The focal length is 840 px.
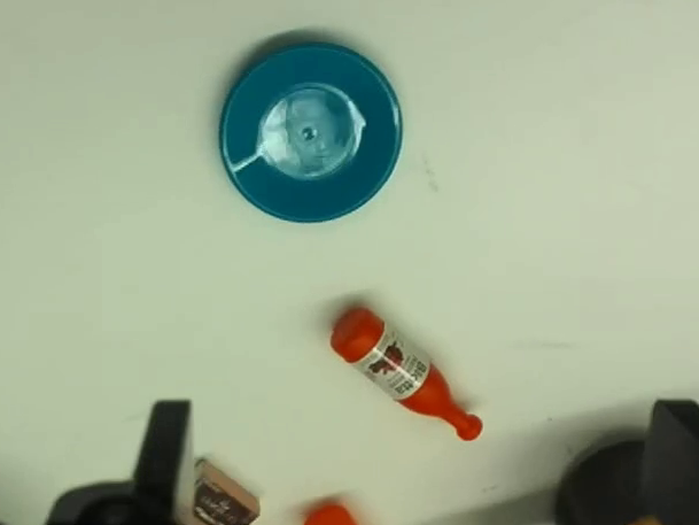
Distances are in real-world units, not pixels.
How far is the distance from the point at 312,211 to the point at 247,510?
0.199 metres

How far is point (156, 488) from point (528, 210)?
40.9cm

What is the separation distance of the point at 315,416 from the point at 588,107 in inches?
9.47

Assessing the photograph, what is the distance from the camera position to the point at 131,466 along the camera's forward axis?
0.525m

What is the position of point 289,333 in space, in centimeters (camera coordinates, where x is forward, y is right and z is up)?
(50.9, -3.7, -4.3)

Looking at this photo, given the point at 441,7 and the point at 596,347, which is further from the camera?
the point at 596,347

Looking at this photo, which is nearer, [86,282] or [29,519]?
[86,282]

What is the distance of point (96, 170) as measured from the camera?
459 millimetres

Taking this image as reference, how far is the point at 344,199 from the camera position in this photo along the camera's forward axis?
1.571 feet

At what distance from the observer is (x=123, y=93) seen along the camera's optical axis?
44.8cm

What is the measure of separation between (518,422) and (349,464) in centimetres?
11.2

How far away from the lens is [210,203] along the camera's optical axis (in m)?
0.475

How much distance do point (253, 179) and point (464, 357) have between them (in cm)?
17.5

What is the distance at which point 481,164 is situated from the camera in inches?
19.31

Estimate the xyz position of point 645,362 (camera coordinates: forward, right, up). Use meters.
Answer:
(0.550, 0.184, -0.064)

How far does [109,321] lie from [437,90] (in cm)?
22.9

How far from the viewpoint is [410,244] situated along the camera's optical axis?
50.1 centimetres

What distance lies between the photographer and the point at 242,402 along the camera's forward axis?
52.1 centimetres

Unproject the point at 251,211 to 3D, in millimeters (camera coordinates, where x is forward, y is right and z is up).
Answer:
(480, -56, 29)

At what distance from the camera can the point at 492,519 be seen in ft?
1.897

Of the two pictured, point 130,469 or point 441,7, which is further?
point 130,469
